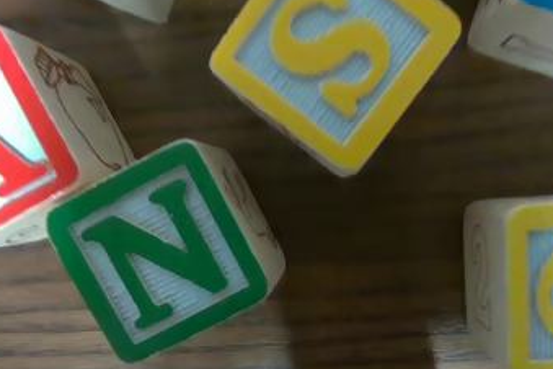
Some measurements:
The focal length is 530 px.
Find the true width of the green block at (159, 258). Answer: approx. 29mm
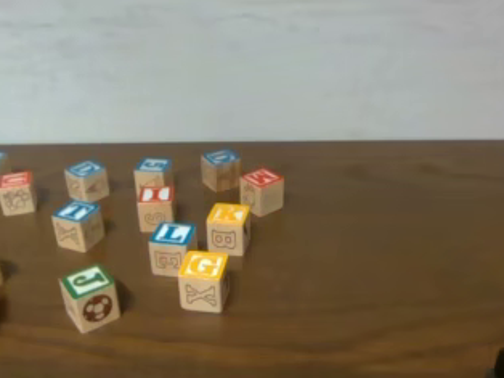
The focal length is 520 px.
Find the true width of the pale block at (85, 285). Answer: approx. 34mm
